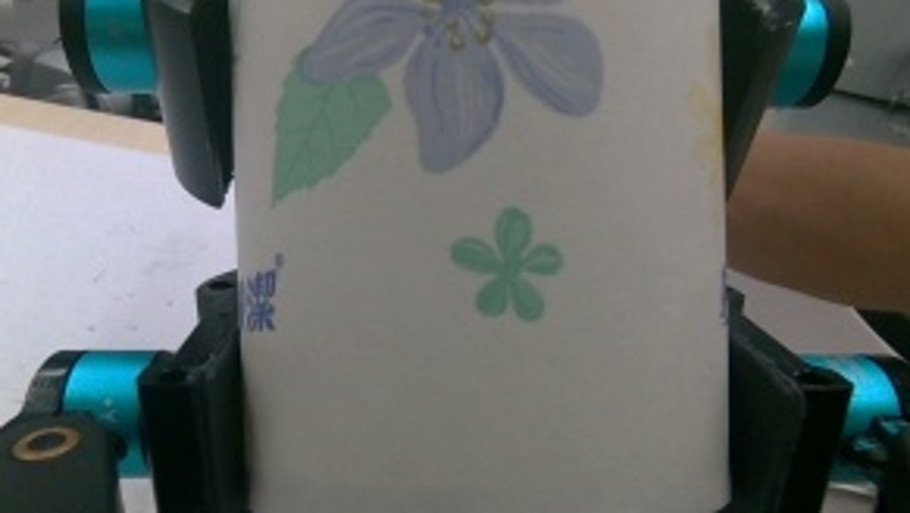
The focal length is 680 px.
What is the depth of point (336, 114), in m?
0.073
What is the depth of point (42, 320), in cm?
32.4
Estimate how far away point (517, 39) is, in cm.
7.0
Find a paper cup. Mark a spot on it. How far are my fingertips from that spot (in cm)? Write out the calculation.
Where the fingertips would meet: at (463, 346), depth ≈ 11.2 cm
Paper cup: at (480, 229), depth ≈ 7.0 cm
Ahead = object depth − fingertip depth = 7.0 − 11.2 = -4.2 cm
Right of the fingertips ≈ -0.2 cm
Down from the fingertips ≈ -1.5 cm
Total distance = √(ahead² + right² + down²) = √((-4.2)² + (-0.2)² + (-1.5)²) = 4.5 cm
